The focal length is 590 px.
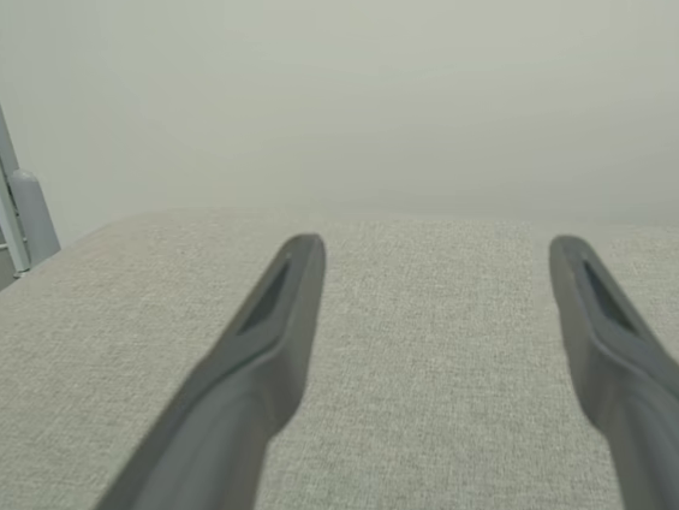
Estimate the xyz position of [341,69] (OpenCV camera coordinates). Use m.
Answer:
(0.003, -0.225, 0.712)

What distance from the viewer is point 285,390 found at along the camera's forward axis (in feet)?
0.28

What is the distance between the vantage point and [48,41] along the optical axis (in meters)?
0.81

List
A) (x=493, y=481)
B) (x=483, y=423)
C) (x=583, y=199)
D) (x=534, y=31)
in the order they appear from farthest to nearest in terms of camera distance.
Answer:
(x=583, y=199) → (x=534, y=31) → (x=483, y=423) → (x=493, y=481)

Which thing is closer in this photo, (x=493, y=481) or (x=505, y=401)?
(x=493, y=481)

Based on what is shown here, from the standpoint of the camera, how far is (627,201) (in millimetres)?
685

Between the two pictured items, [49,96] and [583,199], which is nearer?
[583,199]

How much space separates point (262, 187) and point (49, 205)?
1.137 ft

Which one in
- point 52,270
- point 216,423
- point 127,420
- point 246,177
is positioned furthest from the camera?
point 246,177

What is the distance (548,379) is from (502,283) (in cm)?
8.9

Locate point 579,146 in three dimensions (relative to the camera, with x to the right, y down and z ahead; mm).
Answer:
(288, -131, 669)

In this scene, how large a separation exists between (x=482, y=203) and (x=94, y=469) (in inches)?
22.45

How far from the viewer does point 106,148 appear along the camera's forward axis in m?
0.88

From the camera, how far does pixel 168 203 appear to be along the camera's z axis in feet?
2.91

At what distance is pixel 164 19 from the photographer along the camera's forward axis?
749mm

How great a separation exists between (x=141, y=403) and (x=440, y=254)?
0.647 ft

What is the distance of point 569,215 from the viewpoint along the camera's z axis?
28.27 inches

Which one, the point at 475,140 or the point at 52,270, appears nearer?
the point at 52,270

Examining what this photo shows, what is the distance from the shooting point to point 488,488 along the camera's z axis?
0.23 m

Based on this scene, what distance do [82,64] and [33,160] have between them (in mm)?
186

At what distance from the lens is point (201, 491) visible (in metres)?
0.07

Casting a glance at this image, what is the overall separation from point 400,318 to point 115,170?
67.3 centimetres

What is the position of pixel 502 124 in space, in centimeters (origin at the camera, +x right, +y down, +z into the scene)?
(19.6, -15.8, 68.4)
